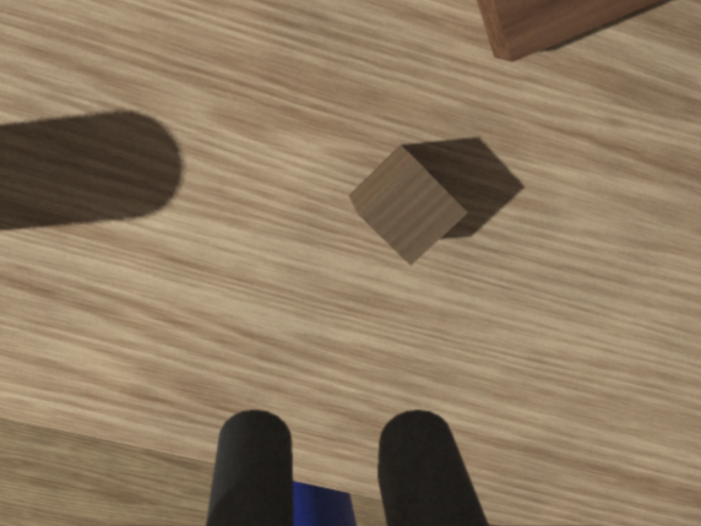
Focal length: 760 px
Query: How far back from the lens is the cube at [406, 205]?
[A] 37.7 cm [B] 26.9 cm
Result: B
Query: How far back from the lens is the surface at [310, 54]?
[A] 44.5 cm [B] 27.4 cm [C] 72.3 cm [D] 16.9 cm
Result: B
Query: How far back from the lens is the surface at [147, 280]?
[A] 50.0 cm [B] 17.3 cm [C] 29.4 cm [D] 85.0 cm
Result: C
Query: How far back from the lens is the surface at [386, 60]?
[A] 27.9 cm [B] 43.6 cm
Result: A
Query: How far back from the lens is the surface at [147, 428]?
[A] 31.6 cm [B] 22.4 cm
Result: A
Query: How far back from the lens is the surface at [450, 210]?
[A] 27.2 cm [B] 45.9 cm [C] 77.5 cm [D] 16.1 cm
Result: A
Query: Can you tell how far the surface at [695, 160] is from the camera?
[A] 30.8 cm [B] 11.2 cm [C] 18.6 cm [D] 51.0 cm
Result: A
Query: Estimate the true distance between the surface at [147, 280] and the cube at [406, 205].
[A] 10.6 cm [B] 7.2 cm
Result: A
